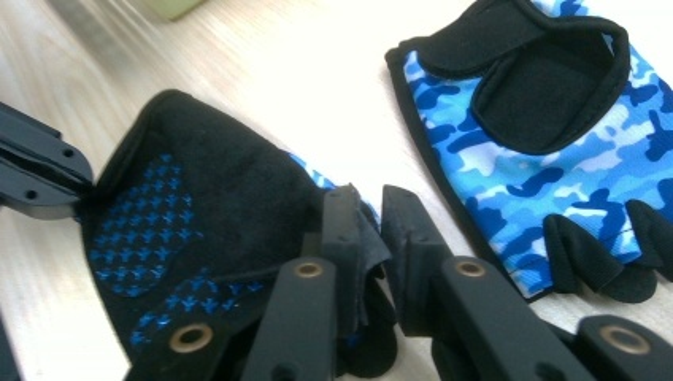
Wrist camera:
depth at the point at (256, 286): 3.6 in
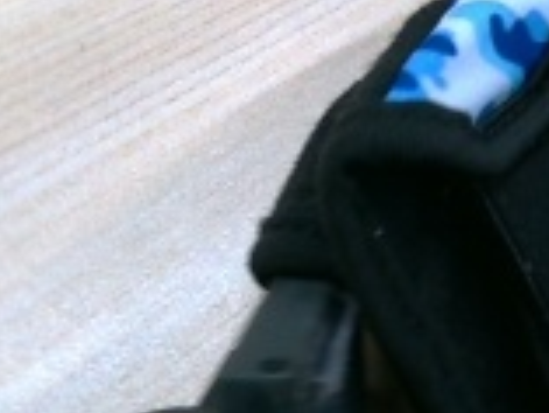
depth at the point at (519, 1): 3.4 in
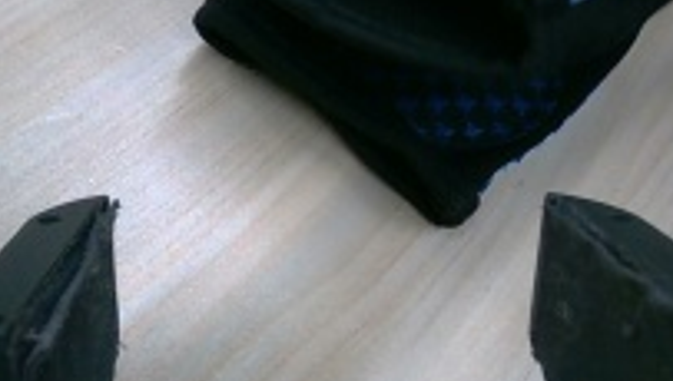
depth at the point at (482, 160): 6.0 in
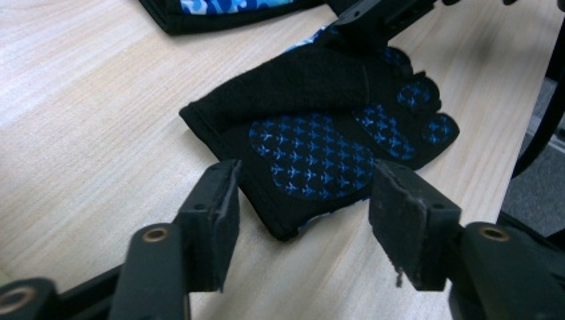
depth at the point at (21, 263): 3.8 in
